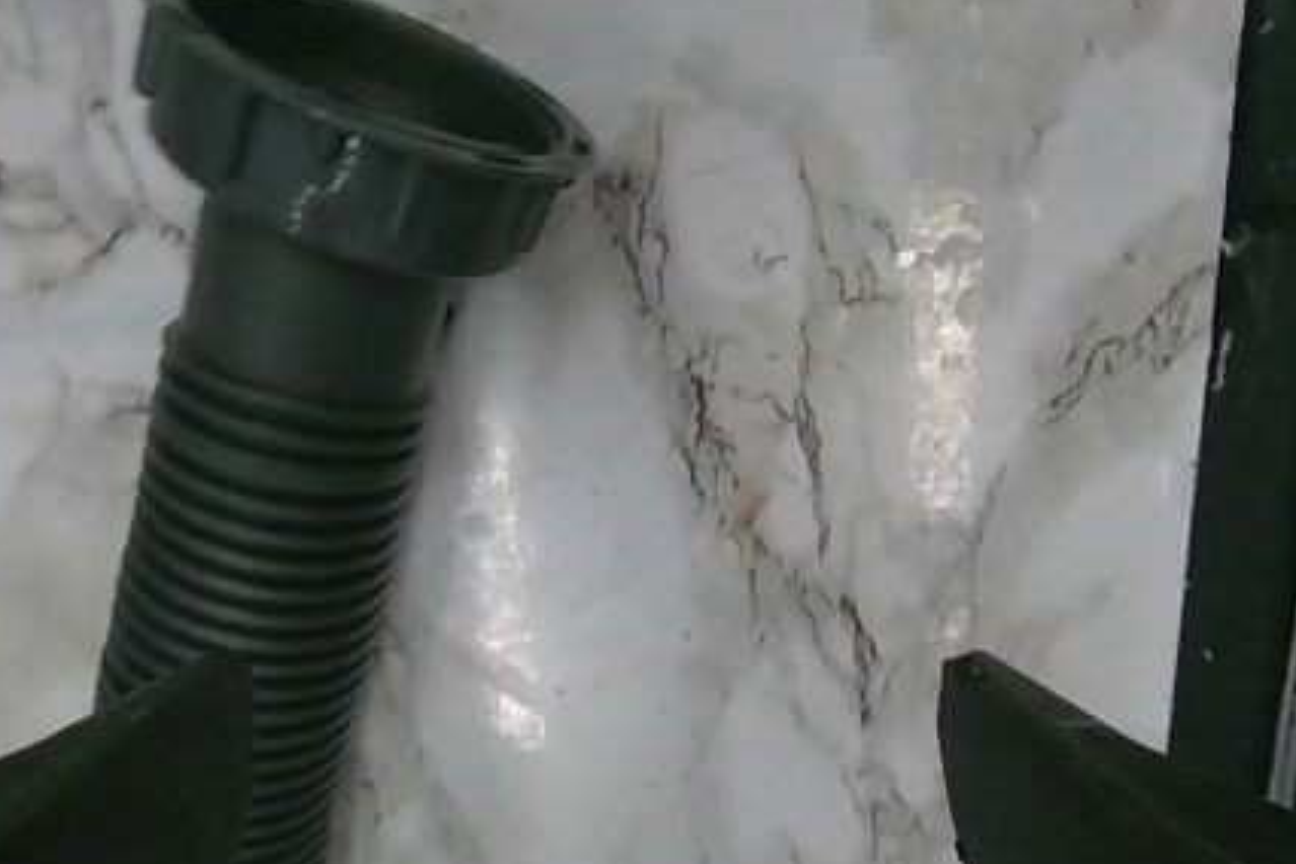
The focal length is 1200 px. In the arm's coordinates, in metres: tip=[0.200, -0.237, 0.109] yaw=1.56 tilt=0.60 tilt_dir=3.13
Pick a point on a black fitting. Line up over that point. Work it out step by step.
Black fitting: at (375, 162)
Going straight down, the gripper lands at: (618, 502)
Gap right in the picture ~ -0.030 m
Gap up in the picture ~ 0.064 m
Picture right, in the arm's axes = (cos(yaw), sin(yaw)) = (cos(1.56), sin(1.56)) = (0.011, 1.000)
Picture up, in the arm's axes = (-sin(yaw), cos(yaw)) = (-1.000, 0.011)
Move = gap right * picture right + gap up * picture up = -0.030 * (0.011, 1.000) + 0.064 * (-1.000, 0.011) = (-0.064, -0.029) m
Goal = tip + move = (0.200, -0.237) + (-0.064, -0.029) = (0.136, -0.266) m
Length of the move = sqrt((-0.064)**2 + (-0.029)**2) = 0.070 m
Lined up to begin with (within 0.02 m)? 0.070 >= 0.02, so no
